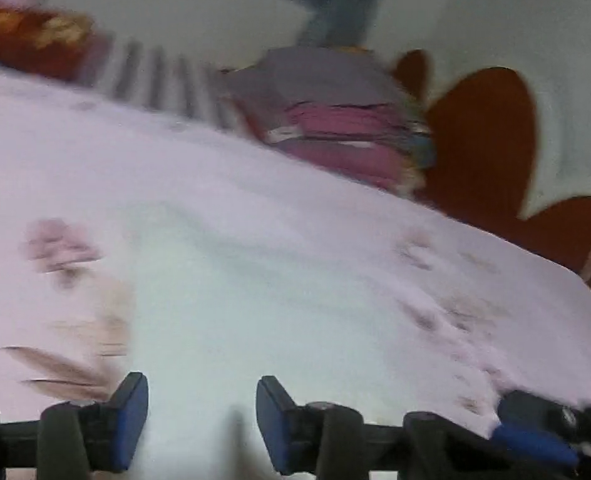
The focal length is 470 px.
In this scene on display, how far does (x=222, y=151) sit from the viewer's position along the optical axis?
489mm

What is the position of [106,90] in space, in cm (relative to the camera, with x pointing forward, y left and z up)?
(114.5, 49.4, 41.6)

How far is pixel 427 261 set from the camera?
21.38 inches

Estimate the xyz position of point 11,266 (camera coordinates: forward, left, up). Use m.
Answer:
(0.233, 0.162, -0.014)

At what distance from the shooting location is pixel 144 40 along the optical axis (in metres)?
1.651

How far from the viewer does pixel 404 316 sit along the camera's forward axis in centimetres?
42.5

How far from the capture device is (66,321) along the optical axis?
0.227 metres

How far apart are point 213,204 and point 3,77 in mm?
268

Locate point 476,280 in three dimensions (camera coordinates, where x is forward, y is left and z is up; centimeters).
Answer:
(58.3, -24.0, -4.8)

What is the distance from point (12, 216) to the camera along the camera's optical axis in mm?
262

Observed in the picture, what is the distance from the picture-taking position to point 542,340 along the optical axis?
561 millimetres

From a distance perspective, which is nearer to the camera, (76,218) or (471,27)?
(76,218)

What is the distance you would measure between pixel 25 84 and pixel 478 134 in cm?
138.3

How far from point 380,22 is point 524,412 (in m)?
1.941

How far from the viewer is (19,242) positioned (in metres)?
0.249

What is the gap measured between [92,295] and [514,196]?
130.1 cm

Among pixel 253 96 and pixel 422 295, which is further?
pixel 253 96

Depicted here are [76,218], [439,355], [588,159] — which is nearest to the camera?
[76,218]

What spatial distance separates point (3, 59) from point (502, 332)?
1.109 metres

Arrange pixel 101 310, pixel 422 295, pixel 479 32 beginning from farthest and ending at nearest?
pixel 479 32 → pixel 422 295 → pixel 101 310

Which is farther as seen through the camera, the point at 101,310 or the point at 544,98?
the point at 544,98

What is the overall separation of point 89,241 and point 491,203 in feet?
4.295

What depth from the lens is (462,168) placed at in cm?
148.4
